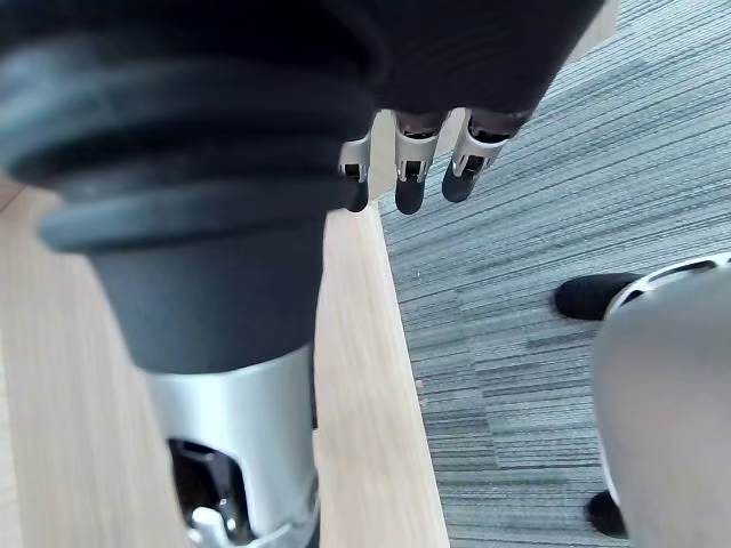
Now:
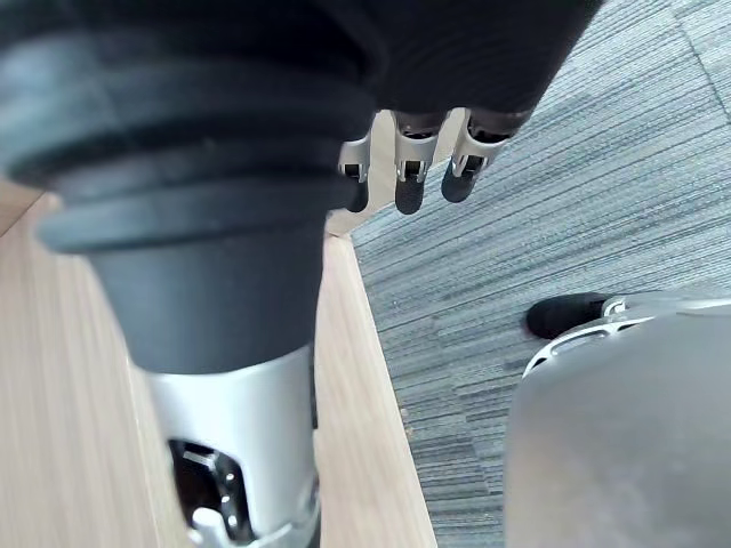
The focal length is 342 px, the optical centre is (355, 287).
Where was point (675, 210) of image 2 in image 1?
[725, 191]
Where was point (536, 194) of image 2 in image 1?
[577, 167]
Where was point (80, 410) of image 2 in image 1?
[108, 350]
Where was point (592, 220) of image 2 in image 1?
[635, 198]
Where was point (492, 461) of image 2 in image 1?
[505, 437]
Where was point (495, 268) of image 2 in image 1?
[526, 243]
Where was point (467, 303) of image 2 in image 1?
[494, 278]
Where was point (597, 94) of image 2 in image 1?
[653, 62]
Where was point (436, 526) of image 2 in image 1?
[444, 496]
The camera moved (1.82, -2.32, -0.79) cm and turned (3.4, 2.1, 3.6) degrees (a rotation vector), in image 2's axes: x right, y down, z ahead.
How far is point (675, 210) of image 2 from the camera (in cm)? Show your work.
Match in image 1: (725, 191)
Lens distortion: too large to triangulate
Depth ≈ 46.8 cm
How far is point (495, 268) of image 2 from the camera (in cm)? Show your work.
Match in image 1: (526, 243)
Lens distortion: small
Without the rotation = (526, 243) rotated by (-3.4, -2.1, -3.6) degrees = (507, 254)
Disparity in y = 254 - 268 = -14 px
Pixels from centre = 254 - 287 = -33 px
Depth = (focal length · move down - pixels from centre · move ahead) / disparity = (342 · (-2.32) - (-33) · (-0.79)) / (-14) = (-793.44 - 26.07) / (-14) = -819.51 / (-14) = 58.5 cm
